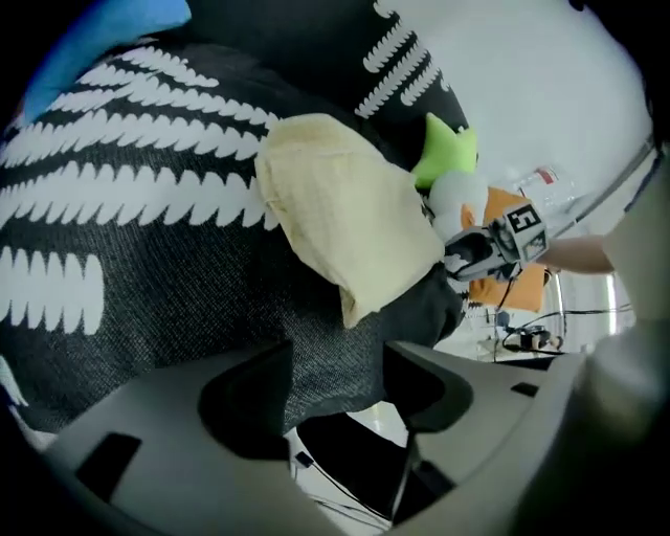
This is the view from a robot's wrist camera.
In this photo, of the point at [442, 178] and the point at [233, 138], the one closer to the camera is the point at [233, 138].
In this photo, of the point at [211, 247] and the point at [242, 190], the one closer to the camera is the point at [211, 247].
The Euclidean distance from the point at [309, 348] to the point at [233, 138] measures 20.2 centimeters.
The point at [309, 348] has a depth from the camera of 12.0 centimeters.
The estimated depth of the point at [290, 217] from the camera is 12.4 centimeters.
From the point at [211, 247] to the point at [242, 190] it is 5.3 centimeters.
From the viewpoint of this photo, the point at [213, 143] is 9.4 centimeters away.
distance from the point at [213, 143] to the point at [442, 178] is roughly 47.2 centimeters
